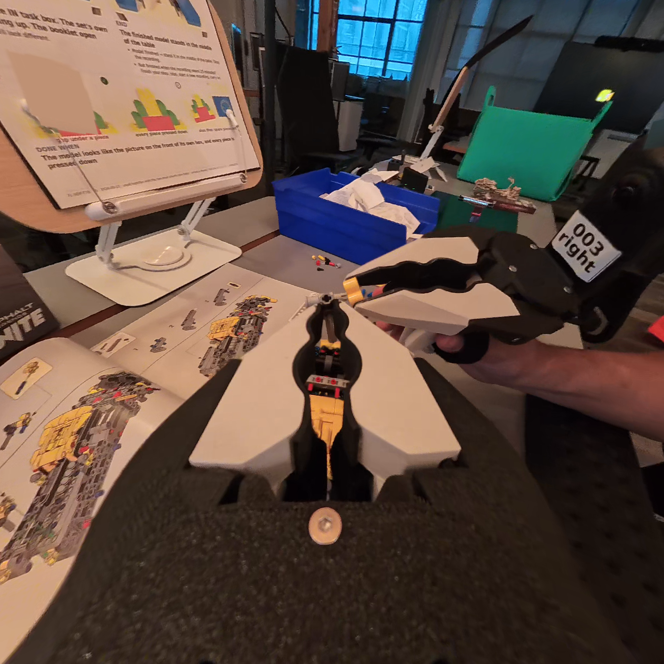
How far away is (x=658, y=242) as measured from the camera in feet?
0.49

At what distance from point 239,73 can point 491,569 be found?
160.60 inches

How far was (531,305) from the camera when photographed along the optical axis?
0.18 m

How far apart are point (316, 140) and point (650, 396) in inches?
59.19

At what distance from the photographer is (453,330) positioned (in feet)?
0.53

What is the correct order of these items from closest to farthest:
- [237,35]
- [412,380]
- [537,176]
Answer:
[412,380] → [537,176] → [237,35]

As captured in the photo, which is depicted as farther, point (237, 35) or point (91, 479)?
point (237, 35)

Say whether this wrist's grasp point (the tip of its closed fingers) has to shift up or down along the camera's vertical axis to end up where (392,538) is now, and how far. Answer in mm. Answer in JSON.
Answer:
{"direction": "down", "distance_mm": 50}

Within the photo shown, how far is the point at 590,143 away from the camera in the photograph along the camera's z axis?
461.9cm

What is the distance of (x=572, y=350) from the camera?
0.26 m

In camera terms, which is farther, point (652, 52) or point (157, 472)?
point (652, 52)

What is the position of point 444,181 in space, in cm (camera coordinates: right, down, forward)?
(47.9, -63.9, 118.5)

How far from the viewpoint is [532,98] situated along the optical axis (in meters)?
4.96

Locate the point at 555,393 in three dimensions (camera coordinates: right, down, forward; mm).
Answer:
(213, 59, 265)

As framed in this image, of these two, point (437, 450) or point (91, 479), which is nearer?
point (437, 450)

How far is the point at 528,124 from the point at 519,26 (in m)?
0.41

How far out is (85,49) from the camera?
10.74 inches

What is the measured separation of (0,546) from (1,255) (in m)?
0.25

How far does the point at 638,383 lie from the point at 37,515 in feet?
1.64

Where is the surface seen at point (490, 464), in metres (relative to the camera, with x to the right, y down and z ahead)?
(0.036, 0.030, 0.064)

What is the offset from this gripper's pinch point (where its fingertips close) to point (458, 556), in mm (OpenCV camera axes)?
(21, 51, -107)

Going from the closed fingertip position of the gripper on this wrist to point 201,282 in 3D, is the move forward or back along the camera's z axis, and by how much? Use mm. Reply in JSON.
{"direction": "forward", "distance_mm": 285}

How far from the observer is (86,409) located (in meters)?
0.23

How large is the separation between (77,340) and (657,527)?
592 millimetres

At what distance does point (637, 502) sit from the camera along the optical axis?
0.24 m

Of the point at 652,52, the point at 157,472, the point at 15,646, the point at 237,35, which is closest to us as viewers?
the point at 157,472

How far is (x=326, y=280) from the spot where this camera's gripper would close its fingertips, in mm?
344
